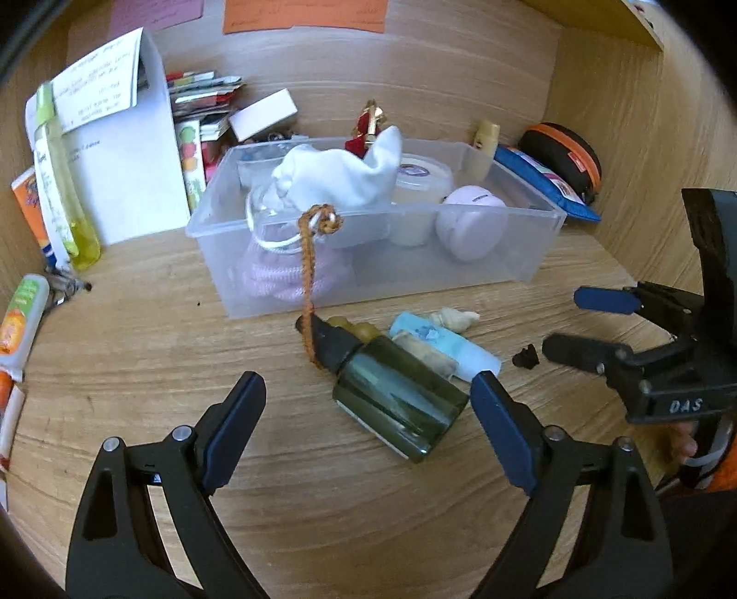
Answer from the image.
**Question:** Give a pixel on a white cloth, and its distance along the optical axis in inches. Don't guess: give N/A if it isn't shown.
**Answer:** (341, 175), 5.2 inches

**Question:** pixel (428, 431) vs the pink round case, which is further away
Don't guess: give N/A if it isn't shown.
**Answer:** The pink round case.

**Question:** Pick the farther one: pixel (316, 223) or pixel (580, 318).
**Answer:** Pixel (580, 318).

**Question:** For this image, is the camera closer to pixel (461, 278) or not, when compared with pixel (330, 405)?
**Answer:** Nope.

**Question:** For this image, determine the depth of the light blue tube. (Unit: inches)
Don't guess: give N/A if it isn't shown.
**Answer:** 6.2 inches.

